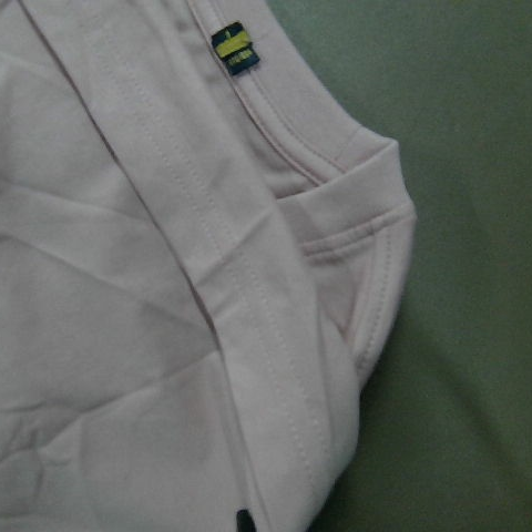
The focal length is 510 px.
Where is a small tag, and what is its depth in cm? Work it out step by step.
Position in the image: (232, 44)
Opposite edges: (223, 29), (247, 69)
Span in the image = sqrt((247 - 223)**2 + (69 - 29)**2) = 47 px
True span ~ 1.7 cm
Depth = focal length * true span / span in the image = 510 * 1.7 / 47 = 18.4 cm
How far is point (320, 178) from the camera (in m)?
0.175
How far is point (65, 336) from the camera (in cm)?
17.5
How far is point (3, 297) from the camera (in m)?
0.177
